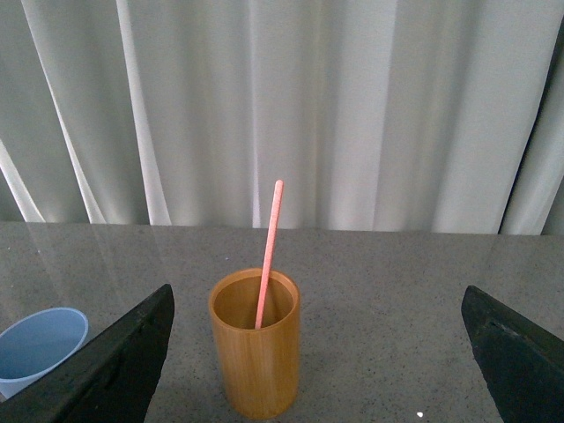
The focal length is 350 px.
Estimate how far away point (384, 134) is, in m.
0.554
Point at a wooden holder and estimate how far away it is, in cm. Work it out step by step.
Position in the image: (259, 359)
Edge pixels: (216, 343), (298, 343)
Apparent size = 298 - 216 = 82 px
Physical size ~ 7.4 cm
Depth = focal length * physical size / apparent size = 350 * 7.4 / 82 = 31.6 cm
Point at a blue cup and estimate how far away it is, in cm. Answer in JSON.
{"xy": [38, 343], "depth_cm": 34.2}
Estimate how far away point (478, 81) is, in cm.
51.0
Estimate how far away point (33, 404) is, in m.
0.059
